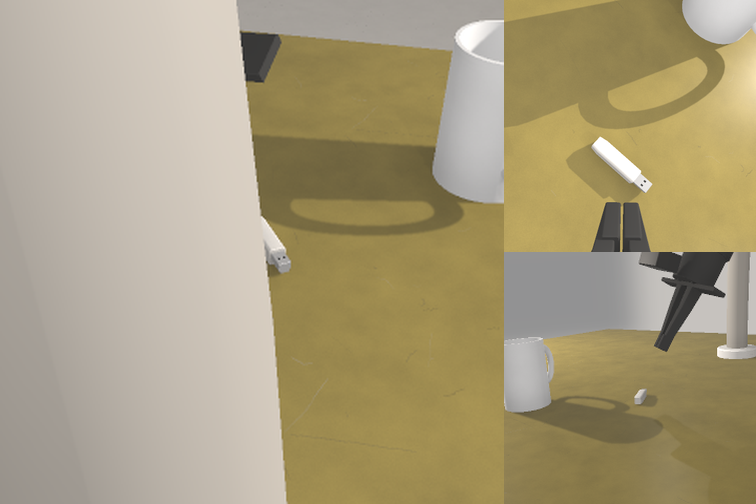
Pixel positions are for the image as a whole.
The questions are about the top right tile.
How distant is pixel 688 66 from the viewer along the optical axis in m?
0.22

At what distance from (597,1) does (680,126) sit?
135 millimetres

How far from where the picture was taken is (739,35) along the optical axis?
23.0 cm

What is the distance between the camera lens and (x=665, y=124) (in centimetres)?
20.4

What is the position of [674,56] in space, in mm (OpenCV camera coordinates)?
(40, -63, 224)

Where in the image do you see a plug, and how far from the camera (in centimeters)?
(620,164), 17.6 centimeters

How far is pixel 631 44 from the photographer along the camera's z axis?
21.8 centimetres

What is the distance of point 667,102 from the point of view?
210 millimetres

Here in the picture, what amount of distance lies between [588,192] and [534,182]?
0.04 metres

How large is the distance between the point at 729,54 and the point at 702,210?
14.5 cm

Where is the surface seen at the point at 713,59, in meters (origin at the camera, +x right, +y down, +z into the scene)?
(0.077, -0.062, 0.231)

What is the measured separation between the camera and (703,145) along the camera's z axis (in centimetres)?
20.6

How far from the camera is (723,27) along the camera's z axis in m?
0.22

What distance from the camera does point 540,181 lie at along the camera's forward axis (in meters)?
0.17
